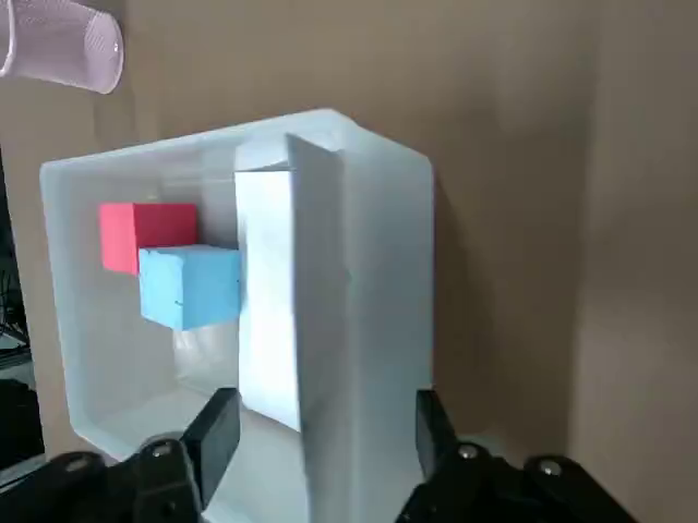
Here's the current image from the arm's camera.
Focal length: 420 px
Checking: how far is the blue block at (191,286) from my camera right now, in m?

0.333 m.

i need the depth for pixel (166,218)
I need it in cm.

37.7 cm.

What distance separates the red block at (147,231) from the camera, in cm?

36.3 cm.

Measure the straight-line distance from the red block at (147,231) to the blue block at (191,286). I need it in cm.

7.4 cm.

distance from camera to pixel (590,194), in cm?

21.5 cm.

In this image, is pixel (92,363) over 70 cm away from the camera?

No.

